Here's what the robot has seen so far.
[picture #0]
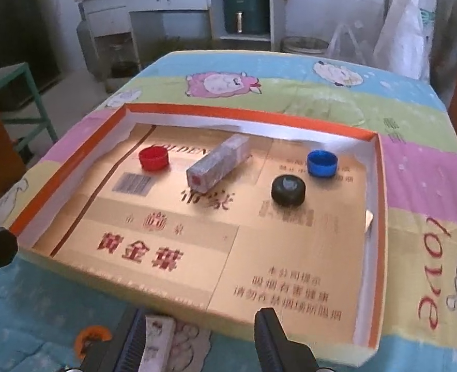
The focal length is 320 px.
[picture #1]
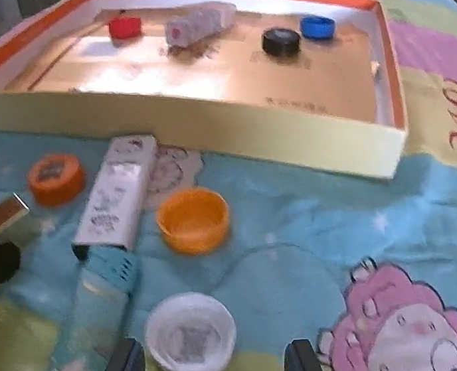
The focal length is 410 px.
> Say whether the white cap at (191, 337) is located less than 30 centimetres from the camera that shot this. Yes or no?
yes
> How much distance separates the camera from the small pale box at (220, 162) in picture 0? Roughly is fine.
Roughly 29 centimetres.
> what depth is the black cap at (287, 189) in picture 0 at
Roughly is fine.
26 centimetres or so.
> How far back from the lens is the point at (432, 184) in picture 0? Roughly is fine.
29 centimetres from the camera.
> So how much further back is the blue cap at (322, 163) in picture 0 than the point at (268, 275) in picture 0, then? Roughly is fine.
That's about 8 centimetres.
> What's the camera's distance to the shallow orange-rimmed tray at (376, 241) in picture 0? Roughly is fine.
Around 22 centimetres.
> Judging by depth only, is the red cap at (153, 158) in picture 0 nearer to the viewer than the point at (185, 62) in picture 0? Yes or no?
yes
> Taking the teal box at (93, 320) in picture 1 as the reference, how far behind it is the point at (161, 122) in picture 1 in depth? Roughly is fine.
The point at (161, 122) in picture 1 is 8 centimetres farther back.
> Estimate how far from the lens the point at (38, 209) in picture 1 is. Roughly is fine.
Looks like 20 centimetres.
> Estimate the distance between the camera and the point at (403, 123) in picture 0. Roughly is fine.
The depth is 39 centimetres.
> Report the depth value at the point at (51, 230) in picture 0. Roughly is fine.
27 centimetres from the camera.
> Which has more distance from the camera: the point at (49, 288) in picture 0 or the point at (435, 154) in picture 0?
The point at (435, 154) in picture 0 is deeper.
